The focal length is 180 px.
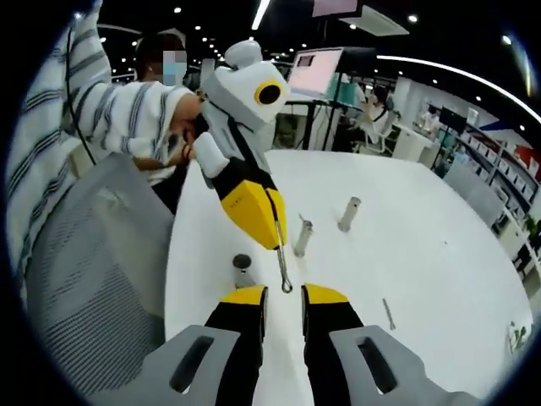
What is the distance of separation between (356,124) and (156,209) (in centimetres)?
234.6

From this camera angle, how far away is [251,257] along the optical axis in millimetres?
251

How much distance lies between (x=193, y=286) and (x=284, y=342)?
13.4 centimetres

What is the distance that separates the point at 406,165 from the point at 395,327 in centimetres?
79.4

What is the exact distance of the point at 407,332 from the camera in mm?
157

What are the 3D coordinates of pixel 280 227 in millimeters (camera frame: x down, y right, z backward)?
(15, 1, -129)

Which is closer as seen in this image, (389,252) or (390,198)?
(389,252)

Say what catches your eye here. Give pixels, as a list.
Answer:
- grey mesh chair (94, 280)
- cotter pin (283, 255)

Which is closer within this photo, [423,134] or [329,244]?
[329,244]

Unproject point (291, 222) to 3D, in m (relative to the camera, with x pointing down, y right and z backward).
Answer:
(0.028, 0.022, -0.315)

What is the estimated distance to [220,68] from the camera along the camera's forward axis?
0.13 metres

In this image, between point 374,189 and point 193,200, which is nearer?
point 193,200

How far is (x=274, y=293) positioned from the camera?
0.21 meters

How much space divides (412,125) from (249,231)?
18.468 ft

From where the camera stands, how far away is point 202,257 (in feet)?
0.78

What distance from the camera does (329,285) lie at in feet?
0.74

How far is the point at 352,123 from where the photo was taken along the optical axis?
206.3 cm

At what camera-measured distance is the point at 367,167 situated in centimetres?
56.2
